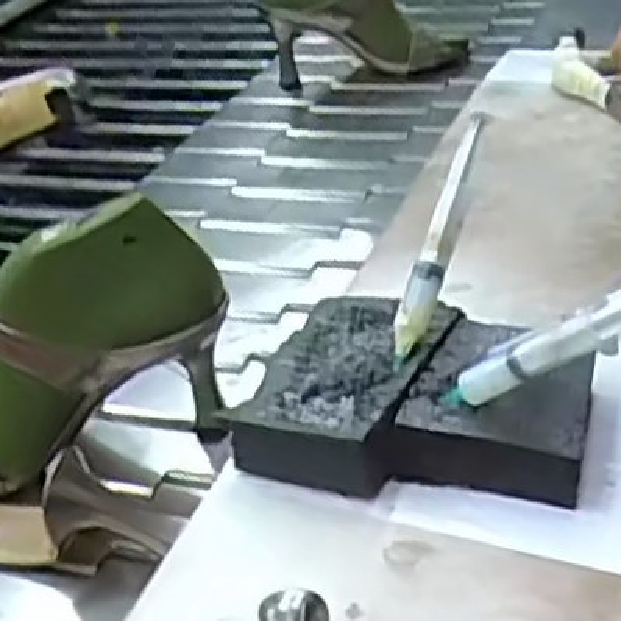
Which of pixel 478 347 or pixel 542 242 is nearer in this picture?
pixel 478 347

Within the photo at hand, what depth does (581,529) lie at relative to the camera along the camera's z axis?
0.468m

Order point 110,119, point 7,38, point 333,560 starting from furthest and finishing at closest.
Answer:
point 7,38
point 110,119
point 333,560

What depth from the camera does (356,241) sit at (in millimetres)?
851

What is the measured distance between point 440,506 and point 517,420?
53mm

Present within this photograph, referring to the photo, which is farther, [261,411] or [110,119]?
[110,119]

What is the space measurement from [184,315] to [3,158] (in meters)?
0.624

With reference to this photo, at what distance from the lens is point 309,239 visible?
2.793ft

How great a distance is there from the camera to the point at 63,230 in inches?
22.98

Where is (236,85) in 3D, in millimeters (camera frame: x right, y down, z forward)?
(-80, -246, 1220)

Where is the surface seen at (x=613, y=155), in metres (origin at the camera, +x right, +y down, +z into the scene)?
(0.224, -0.114, 0.798)

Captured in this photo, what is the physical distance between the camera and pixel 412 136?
103.6cm

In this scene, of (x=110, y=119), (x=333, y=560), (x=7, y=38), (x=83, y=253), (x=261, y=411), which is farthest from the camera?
(x=7, y=38)

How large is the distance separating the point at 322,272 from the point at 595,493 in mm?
364

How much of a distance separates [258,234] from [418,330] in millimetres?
374

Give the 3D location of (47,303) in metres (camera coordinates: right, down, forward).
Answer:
(-0.140, -0.003, 0.589)

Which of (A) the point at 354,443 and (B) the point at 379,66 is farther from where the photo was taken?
(B) the point at 379,66

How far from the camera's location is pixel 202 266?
1.970ft

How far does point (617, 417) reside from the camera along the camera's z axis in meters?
0.528

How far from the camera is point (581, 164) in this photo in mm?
794

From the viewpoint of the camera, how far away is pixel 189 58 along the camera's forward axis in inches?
52.01

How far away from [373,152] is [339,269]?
0.796 feet

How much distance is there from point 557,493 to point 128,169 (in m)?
0.717
